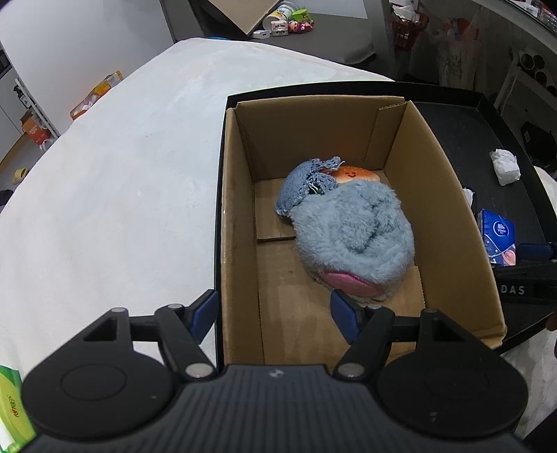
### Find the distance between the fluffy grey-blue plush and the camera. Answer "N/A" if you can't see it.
15.6 cm.

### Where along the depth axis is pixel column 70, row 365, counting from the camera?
4.8 cm.

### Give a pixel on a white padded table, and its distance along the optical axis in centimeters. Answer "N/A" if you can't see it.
column 122, row 174, 30.6 cm

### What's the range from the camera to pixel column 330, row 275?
16.3 cm.

